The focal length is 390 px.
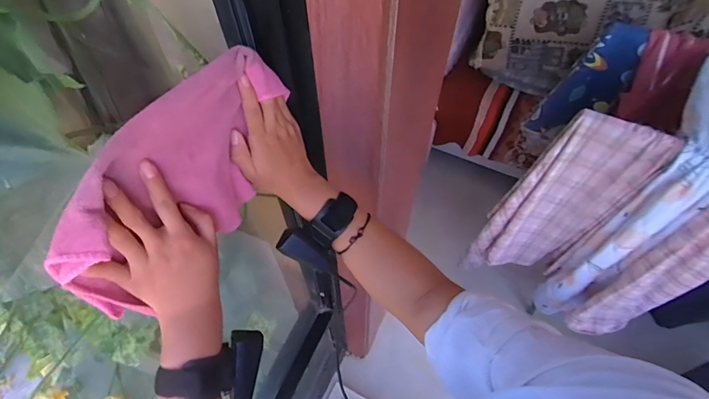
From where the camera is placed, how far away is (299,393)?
1.420m

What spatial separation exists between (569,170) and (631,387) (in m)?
1.487

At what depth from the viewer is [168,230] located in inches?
13.21

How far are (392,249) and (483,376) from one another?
178mm

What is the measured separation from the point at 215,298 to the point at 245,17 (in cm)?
26.6

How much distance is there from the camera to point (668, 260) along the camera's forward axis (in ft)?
4.543

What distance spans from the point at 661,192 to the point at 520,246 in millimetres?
706

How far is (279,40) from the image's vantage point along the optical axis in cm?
38.1

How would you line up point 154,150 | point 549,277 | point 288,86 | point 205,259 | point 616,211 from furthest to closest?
1. point 549,277
2. point 616,211
3. point 288,86
4. point 205,259
5. point 154,150

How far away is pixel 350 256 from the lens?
47.8cm

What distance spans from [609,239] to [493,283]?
0.893 meters

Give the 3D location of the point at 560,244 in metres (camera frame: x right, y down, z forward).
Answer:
(0.947, 0.205, 1.809)

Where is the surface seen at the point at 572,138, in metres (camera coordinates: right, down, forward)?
(0.828, -0.231, 1.496)

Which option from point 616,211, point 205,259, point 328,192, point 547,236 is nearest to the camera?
point 205,259

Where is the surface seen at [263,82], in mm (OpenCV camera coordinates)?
(-92, -118, 396)

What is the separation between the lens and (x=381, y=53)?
14.31 inches

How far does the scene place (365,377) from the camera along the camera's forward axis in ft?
5.191

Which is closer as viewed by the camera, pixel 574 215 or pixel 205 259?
pixel 205 259

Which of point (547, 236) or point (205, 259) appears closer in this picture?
point (205, 259)

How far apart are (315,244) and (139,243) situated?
192 mm

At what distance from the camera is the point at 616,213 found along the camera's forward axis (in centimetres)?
150.4

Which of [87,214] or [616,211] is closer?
[87,214]

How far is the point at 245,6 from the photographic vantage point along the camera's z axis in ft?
1.182
